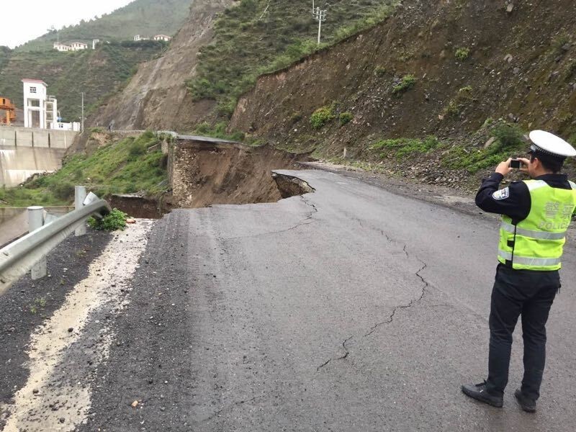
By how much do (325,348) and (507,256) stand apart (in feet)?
4.82

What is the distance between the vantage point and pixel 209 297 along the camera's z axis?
426 cm

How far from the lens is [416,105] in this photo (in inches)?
813

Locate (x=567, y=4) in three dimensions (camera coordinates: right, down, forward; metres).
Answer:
(10.25, -7.74, 16.48)

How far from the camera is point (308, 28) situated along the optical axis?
167ft

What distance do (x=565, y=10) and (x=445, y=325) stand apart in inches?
682

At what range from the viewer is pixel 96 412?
96.9 inches

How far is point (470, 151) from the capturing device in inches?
586

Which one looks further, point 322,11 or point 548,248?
point 322,11

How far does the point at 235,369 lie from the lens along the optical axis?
303 centimetres

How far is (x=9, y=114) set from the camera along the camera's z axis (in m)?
76.4

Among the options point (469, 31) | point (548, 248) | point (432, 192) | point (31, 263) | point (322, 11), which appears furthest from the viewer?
point (322, 11)

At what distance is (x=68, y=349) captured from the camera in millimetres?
3078

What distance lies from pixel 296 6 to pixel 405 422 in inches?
2305

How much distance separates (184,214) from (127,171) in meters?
31.0

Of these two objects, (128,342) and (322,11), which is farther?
(322,11)

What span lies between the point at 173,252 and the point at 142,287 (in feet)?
4.29

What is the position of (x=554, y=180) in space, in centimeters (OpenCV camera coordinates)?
(169, -23, 285)

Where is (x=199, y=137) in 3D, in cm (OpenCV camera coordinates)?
(-684, -607, 3462)

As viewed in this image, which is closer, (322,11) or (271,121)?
(271,121)

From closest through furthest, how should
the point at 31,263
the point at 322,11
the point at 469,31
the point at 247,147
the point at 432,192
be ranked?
the point at 31,263 < the point at 432,192 < the point at 469,31 < the point at 247,147 < the point at 322,11

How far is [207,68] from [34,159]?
3032cm

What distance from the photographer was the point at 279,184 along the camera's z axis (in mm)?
16266
